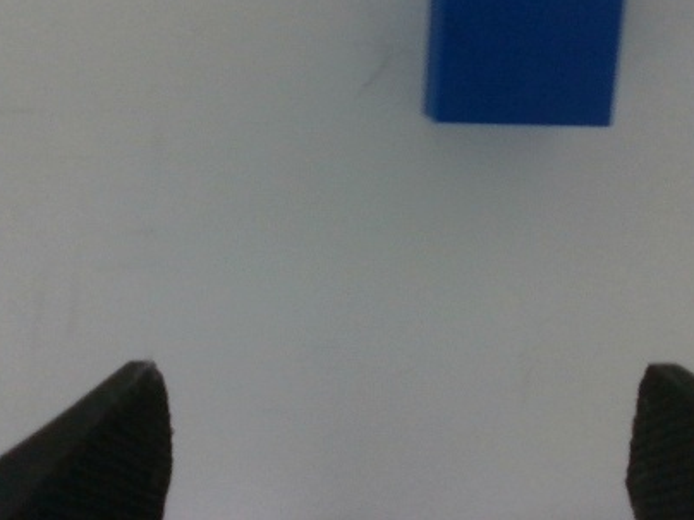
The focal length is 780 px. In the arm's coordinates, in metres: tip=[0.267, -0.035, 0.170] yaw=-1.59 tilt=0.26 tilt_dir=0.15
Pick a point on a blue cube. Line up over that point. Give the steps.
Blue cube: pixel (526, 2)
Where the gripper would land: (400, 252)
Gap right in the picture ≈ 0.033 m
Gap up in the picture ≈ 0.079 m
Picture right, in the arm's axes = (cos(yaw), sin(yaw)) = (cos(-1.59), sin(-1.59)) = (-0.019, -1.000)
Picture up, in the arm's axes = (-sin(yaw), cos(yaw)) = (1.000, -0.019)
Move = gap right * picture right + gap up * picture up = 0.033 * (-0.019, -1.000) + 0.079 * (1.000, -0.019) = (0.078, -0.035) m
Target = tip + move = (0.267, -0.035) + (0.078, -0.035) = (0.345, -0.070) m
Distance to move = sqrt(0.078^2 + (-0.035)^2) = 0.085 m
Already lined up (within 0.02 m)? 0.085 >= 0.02, so no
